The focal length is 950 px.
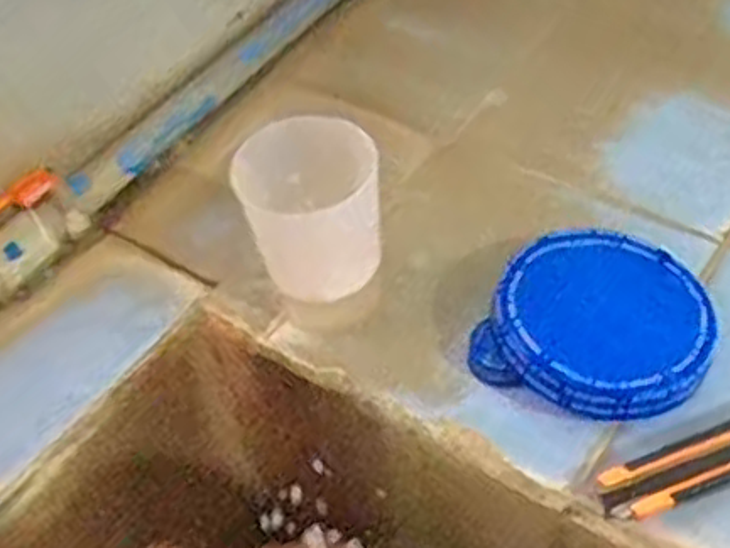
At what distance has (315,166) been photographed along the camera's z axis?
20.87 inches

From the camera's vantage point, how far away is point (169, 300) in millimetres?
597

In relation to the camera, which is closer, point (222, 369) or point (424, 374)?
point (424, 374)

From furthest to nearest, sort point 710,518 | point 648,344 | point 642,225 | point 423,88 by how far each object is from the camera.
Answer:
point 423,88 → point 642,225 → point 648,344 → point 710,518

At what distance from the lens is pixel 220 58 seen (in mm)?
723

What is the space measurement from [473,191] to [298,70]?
0.191m

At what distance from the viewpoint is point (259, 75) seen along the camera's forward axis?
74.2 centimetres

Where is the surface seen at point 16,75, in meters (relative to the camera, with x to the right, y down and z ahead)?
(-0.227, -0.129, 0.629)

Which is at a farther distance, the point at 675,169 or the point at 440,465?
the point at 675,169

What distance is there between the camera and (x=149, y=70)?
2.296ft

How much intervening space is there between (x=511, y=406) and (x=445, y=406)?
36 mm

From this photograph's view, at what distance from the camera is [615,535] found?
462mm

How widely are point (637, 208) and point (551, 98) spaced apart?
115 millimetres

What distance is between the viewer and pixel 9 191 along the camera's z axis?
61.2cm

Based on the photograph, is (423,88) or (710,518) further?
(423,88)

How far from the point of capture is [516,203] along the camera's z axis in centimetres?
62.2

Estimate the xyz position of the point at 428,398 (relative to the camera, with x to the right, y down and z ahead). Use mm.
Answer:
(35, 68, 520)

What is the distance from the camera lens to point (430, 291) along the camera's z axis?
57.7cm

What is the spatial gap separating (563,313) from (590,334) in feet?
0.060

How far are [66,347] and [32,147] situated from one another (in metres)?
0.142

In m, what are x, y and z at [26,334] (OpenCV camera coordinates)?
(-0.206, 0.036, 0.587)

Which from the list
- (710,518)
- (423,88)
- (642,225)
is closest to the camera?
(710,518)

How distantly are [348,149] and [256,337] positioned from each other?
13.2cm
